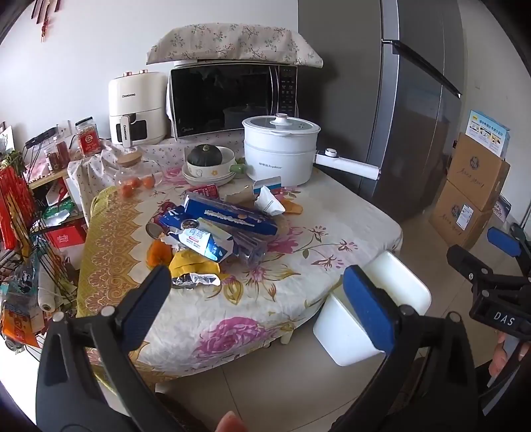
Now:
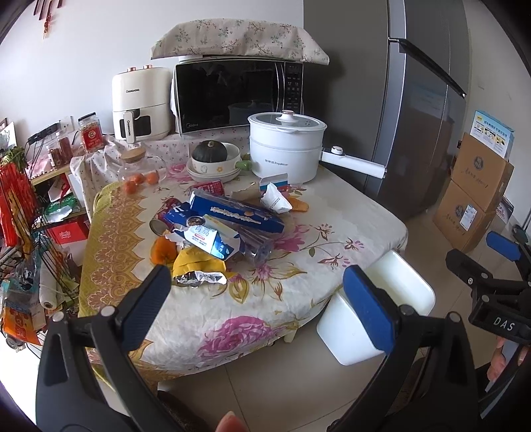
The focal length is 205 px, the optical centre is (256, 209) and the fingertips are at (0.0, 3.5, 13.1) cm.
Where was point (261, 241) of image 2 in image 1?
[255, 243]
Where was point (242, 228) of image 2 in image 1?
[236, 231]
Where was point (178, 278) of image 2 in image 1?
[173, 280]
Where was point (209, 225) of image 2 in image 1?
[203, 227]
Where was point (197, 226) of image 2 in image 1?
[191, 228]
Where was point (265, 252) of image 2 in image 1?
[259, 253]
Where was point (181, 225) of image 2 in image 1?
[176, 228]
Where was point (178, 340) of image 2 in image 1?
[173, 341]
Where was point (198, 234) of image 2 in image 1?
[192, 237]
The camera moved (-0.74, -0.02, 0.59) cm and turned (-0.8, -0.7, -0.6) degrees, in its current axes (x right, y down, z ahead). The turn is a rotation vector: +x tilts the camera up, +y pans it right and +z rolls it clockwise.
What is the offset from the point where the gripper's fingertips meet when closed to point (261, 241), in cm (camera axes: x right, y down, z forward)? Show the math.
Same point in image 1: (255, 243)
Lens distortion: small
Corrected for the turn = (255, 243) rotated by (0.8, 0.7, 0.6) degrees = (257, 240)
Shift in x = 257 − 261 = -4 px, too small to triangulate
Estimated depth ≈ 34.5 cm
Right of the camera = (x − centre x) × depth / focal length = (261 − 256) × 34.5 / 205 = 0.8 cm
Down from the camera = (y − centre y) × depth / focal length = (241 − 209) × 34.5 / 205 = 5.4 cm
From the fingertips = (right, down, depth) − fingertips = (0.8, 5.4, 34.5) − (0.0, 3.5, 13.1) = (0.8, 1.9, 21.4) cm
Would closing now pinch that exact spot? no
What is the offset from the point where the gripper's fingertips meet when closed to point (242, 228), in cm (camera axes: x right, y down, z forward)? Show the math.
Same point in image 1: (236, 231)
Lens distortion: small
Corrected for the turn = (236, 231) rotated by (0.8, 0.7, 0.6) degrees = (238, 228)
Shift in x = 238 − 242 = -4 px, too small to triangulate
Estimated depth ≈ 34.9 cm
Right of the camera = (x − centre x) × depth / focal length = (242 − 256) × 34.9 / 205 = -2.4 cm
Down from the camera = (y − centre y) × depth / focal length = (228 − 209) × 34.9 / 205 = 3.2 cm
From the fingertips = (right, down, depth) − fingertips = (-2.4, 3.2, 34.9) − (0.0, 3.5, 13.1) = (-2.4, -0.3, 21.8) cm
Would closing now pinch that exact spot? no
